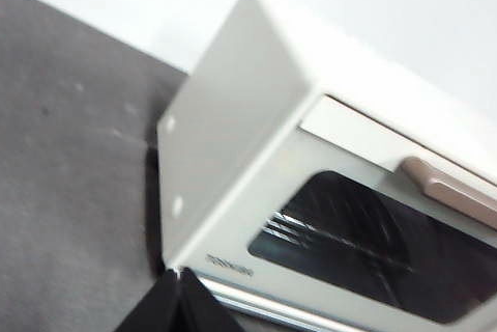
The beige handle at [435, 183] is positioned to the gripper's right.
The camera is separated from the beige handle at [435, 183] by two hundred seventy-three millimetres.
